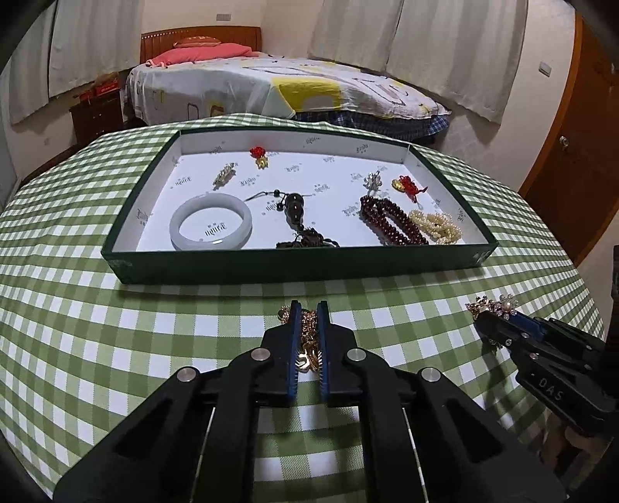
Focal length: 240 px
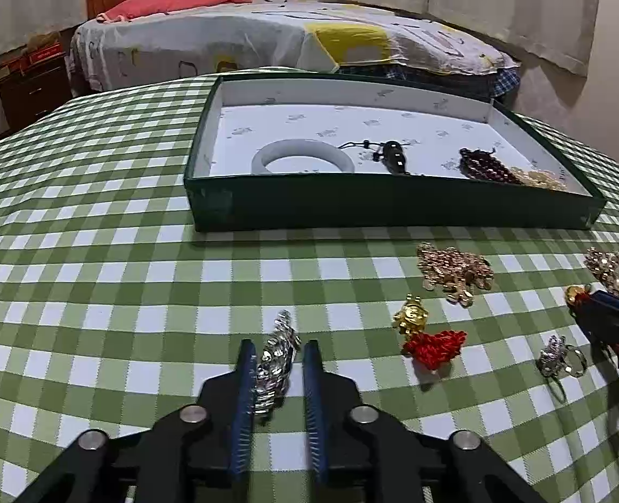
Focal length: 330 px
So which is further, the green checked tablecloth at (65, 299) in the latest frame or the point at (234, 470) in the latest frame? The green checked tablecloth at (65, 299) in the latest frame.
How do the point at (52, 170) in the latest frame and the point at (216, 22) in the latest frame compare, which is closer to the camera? The point at (52, 170) in the latest frame.
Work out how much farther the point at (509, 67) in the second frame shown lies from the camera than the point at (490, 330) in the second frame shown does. 1021 mm.
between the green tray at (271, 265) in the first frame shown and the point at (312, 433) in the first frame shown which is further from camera The green tray at (271, 265) in the first frame shown.
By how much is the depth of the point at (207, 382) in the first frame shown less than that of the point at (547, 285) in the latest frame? 104 mm.
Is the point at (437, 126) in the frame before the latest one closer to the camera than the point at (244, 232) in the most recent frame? No.
